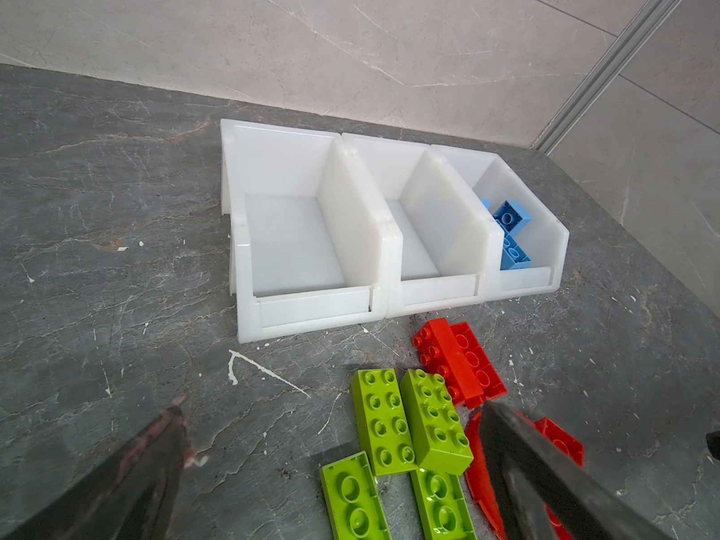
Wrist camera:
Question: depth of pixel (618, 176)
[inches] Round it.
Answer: 27 inches

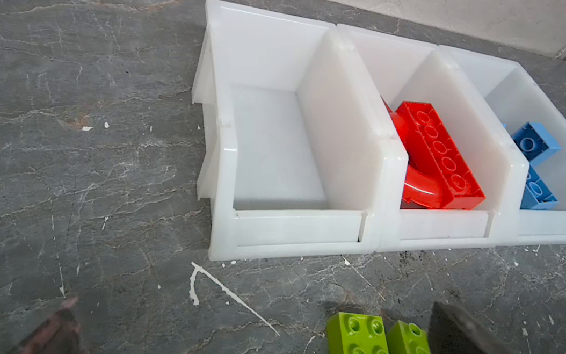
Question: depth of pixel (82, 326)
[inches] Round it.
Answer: 8 inches

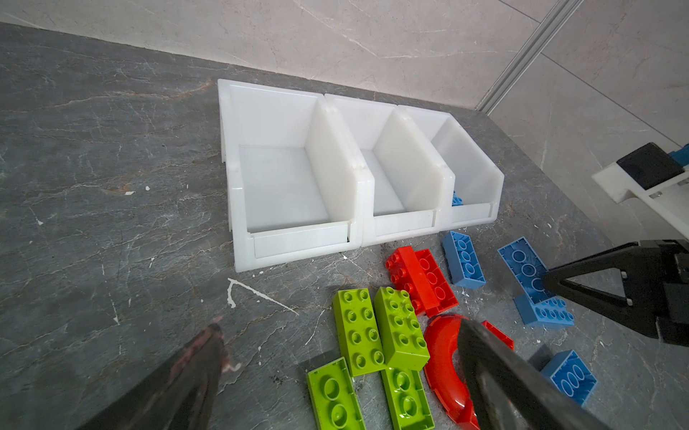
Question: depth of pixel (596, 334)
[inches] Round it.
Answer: 13 inches

